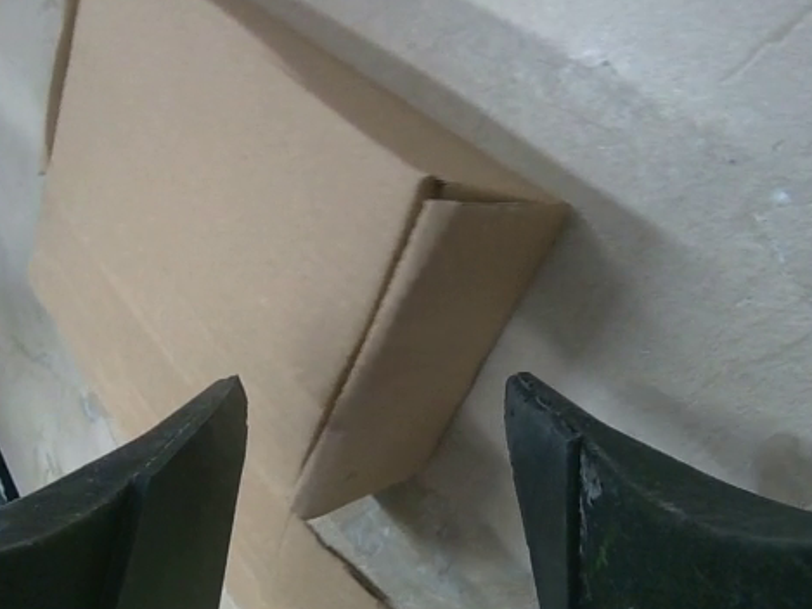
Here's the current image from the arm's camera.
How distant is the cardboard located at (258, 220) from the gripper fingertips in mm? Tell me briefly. Something like 51 mm.
